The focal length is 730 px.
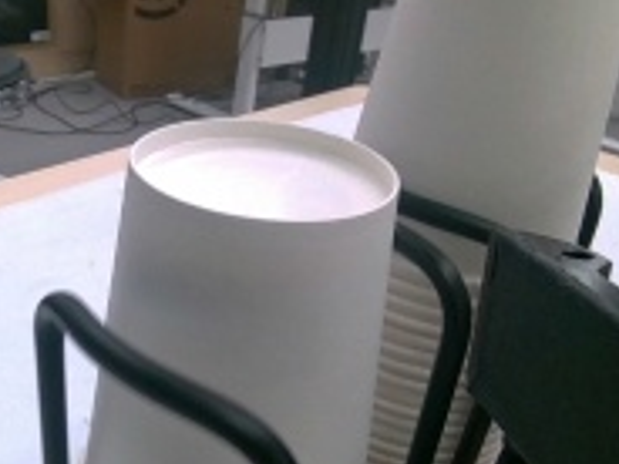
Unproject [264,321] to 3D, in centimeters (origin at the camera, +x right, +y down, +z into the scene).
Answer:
(-0.9, 1.7, 13.8)

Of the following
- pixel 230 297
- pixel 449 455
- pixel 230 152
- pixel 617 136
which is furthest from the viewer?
pixel 617 136

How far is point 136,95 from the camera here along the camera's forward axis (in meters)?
2.717

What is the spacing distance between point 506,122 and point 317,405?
8.9 centimetres

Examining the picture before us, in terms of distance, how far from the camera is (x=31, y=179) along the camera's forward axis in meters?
0.504

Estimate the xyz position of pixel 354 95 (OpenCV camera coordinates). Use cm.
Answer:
(4.3, -14.3, 80.2)

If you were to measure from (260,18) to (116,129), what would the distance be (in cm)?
58.4

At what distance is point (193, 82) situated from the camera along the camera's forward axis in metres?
2.839

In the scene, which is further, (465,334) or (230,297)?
(465,334)

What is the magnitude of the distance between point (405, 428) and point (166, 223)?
0.123m

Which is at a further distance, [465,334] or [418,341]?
[418,341]

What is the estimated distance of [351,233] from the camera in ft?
0.459

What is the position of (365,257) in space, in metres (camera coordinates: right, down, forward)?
(0.010, 0.005, 0.145)

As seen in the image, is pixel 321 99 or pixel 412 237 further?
pixel 321 99

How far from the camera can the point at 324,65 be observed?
1.566 meters

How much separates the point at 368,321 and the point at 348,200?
0.082ft

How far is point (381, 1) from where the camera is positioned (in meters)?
2.917

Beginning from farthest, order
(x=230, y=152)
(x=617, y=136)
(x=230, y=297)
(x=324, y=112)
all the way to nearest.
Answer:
(x=617, y=136) → (x=324, y=112) → (x=230, y=152) → (x=230, y=297)

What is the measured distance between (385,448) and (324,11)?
1.398 metres

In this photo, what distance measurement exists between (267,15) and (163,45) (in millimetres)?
533

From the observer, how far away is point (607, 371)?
84mm

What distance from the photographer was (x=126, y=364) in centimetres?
12.2

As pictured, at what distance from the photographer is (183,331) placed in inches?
5.53
